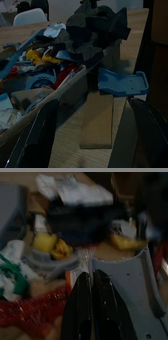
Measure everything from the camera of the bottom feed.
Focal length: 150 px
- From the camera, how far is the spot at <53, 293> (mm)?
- 128 millimeters
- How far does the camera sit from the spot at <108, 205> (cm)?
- 18.7 centimeters
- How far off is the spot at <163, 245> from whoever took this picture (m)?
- 0.199 meters
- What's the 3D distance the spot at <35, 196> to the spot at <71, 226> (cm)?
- 7.6 centimeters
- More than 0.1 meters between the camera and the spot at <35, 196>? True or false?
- true
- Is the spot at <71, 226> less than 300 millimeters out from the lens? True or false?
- true
